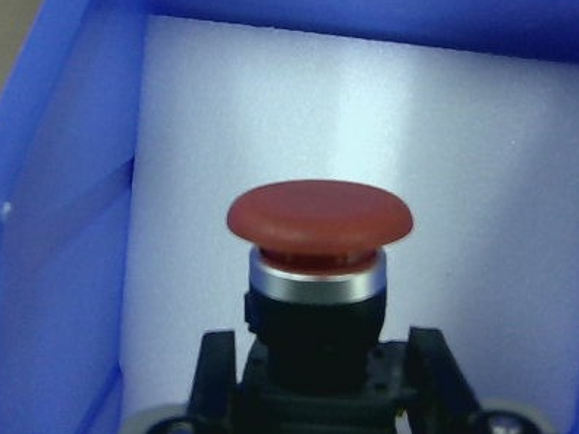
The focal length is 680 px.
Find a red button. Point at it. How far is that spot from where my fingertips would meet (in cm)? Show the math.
Where the fingertips would meet: pixel (321, 373), depth ≈ 16.0 cm
Red button: pixel (308, 225), depth ≈ 13.7 cm
Forward = object depth − fingertip depth = 13.7 − 16.0 = -2.3 cm
Right of the fingertips ≈ -0.4 cm
Down from the fingertips ≈ -3.8 cm
Total distance = √(forward² + right² + down²) = √((-2.3)² + (-0.4)² + (-3.8)²) = 4.5 cm
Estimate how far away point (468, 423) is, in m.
0.12
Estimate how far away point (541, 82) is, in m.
0.24
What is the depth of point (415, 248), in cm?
24.8
